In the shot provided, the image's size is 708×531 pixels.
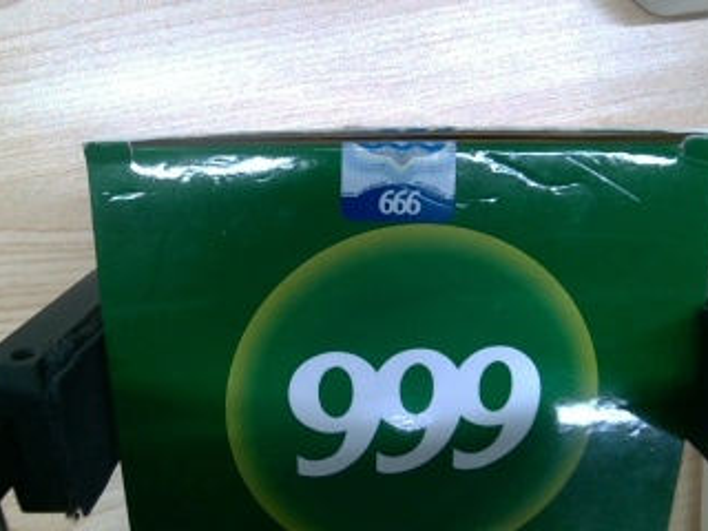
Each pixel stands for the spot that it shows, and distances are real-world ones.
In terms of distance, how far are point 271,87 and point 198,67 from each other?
0.80 inches

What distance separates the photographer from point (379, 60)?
0.132m

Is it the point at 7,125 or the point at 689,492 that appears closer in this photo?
the point at 7,125

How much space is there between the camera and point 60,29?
124 millimetres

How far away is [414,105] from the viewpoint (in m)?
0.136

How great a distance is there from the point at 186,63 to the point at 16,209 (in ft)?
0.208

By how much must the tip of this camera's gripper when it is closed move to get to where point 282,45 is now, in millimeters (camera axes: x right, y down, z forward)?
(-26, -67, 16)

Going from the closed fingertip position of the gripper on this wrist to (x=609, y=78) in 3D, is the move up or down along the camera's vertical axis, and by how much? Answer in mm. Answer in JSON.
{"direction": "up", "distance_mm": 61}

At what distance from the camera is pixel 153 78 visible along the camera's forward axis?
0.421 feet

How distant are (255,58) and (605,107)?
10.1cm

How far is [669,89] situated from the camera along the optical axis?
0.141m

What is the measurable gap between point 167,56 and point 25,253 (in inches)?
2.72

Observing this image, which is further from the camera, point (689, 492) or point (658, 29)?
point (689, 492)

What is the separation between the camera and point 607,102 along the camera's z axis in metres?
0.140

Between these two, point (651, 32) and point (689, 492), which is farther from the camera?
point (689, 492)

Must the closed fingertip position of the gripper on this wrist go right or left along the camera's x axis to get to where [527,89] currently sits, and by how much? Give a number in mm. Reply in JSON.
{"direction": "right", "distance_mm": 43}

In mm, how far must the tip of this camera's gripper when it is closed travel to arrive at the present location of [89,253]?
87

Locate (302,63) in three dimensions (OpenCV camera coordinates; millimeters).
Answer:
(-14, -55, 131)

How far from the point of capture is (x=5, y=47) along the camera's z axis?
0.124 meters

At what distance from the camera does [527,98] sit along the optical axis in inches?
5.43

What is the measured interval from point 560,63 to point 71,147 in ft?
0.456

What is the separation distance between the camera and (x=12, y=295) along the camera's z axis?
0.448 ft

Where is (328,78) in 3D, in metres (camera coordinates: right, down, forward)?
(-0.007, -0.052, 0.132)

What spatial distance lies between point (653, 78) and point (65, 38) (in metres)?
0.164

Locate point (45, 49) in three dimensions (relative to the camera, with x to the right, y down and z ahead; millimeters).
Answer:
(-82, -58, 125)
